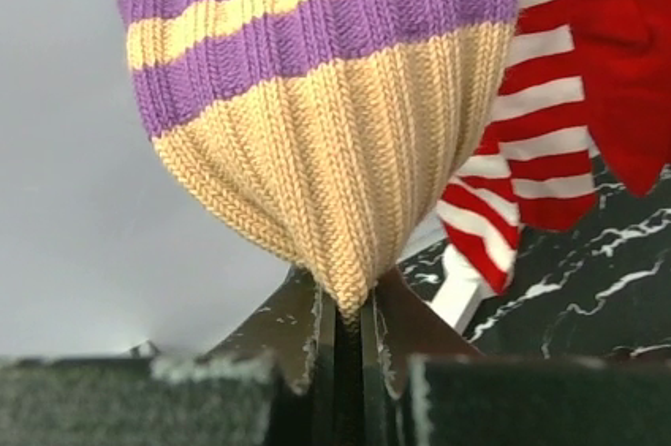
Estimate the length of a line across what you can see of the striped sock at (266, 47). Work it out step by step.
Physical size ≈ 6.3 cm
Edge pixels: (127, 53), (510, 37)
Size in the image = √((510 − 127)² + (53 − 37)²) = 383 px
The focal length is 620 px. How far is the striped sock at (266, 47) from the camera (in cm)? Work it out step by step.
Distance = focal length × physical size ÷ size in the image = 620 × 6.3 ÷ 383 = 10.2 cm
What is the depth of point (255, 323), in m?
0.091
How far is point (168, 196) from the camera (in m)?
0.561
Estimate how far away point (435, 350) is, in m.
0.080
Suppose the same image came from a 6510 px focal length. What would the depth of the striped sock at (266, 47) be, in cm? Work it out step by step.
Distance = focal length × physical size ÷ size in the image = 6510 × 6.3 ÷ 383 = 107.1 cm
